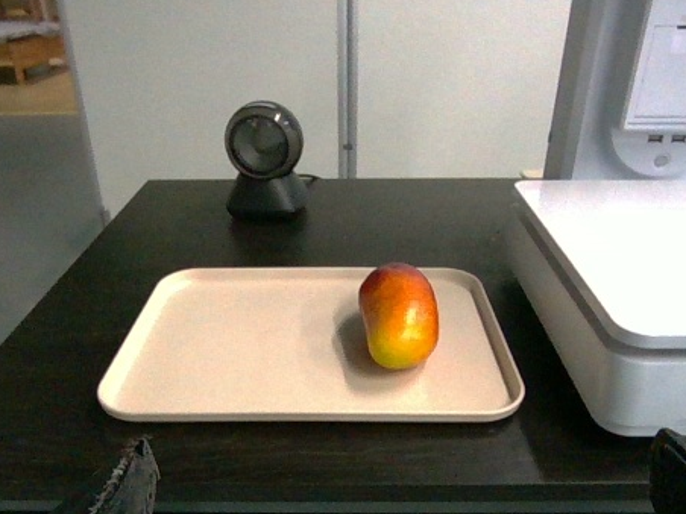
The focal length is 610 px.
The horizontal offset in the image from the tool tip to the dark red mango is 3 cm to the right.
Measured along the approach axis, the fingertips are short of the flat beige tray by 34 cm.
With respect to the fingers, the flat beige tray is located on the left.
